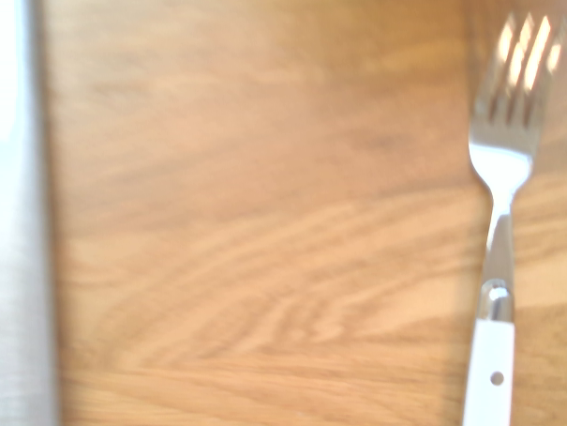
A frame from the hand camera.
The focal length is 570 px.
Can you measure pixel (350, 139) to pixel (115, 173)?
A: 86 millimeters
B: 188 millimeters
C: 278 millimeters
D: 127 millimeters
A
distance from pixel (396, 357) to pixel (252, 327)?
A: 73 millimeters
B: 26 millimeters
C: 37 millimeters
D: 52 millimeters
D
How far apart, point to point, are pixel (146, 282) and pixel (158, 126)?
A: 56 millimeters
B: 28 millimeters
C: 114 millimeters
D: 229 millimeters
A
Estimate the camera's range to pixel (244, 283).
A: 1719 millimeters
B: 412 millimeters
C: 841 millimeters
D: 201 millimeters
D
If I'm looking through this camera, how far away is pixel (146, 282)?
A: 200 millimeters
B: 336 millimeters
A
